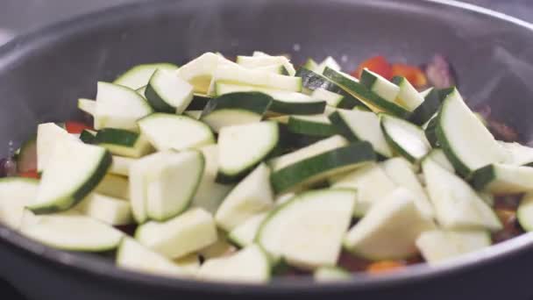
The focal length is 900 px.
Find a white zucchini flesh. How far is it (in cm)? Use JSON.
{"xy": [73, 232], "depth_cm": 32.9}
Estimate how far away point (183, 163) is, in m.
0.33
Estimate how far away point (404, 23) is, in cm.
49.3
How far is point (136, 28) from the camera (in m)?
0.48
